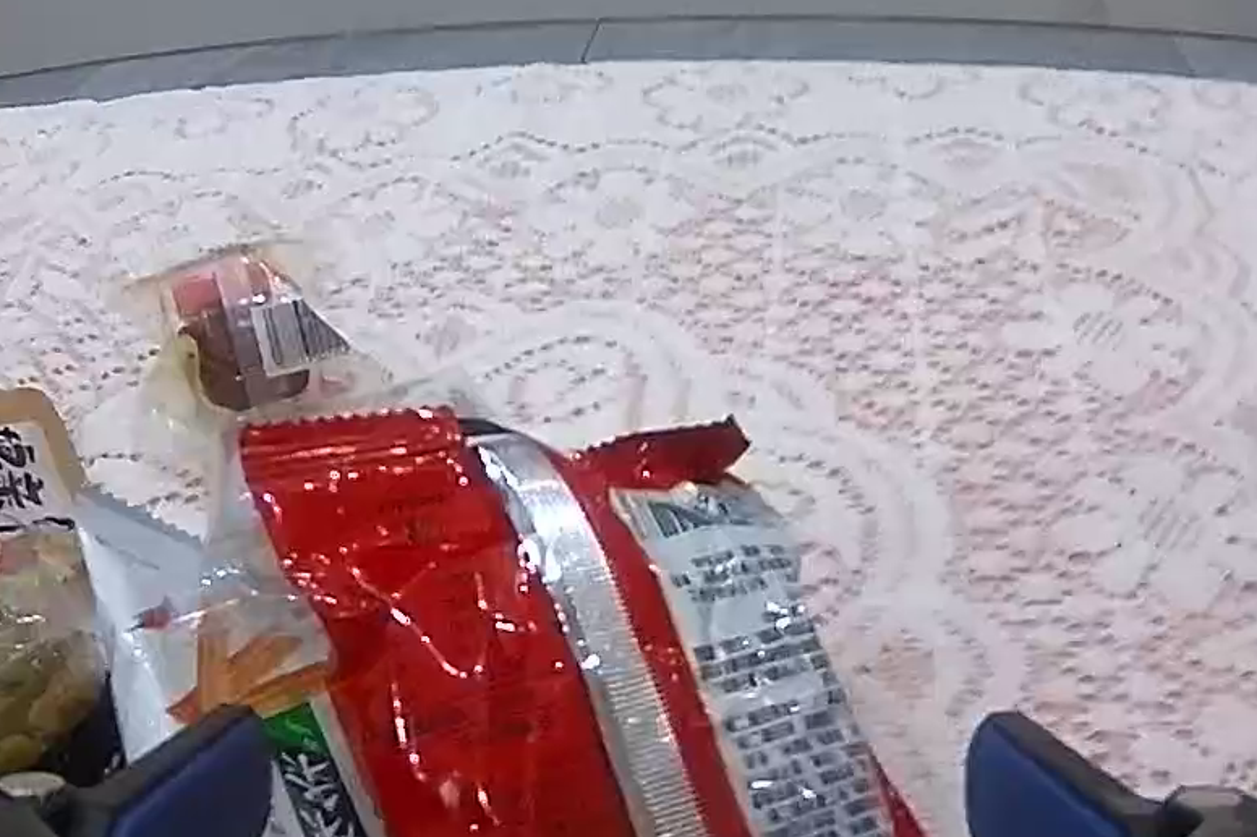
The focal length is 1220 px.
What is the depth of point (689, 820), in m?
0.149
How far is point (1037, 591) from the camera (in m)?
0.231
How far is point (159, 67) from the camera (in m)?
1.658
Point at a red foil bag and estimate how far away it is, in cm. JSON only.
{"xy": [627, 787], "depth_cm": 15.0}
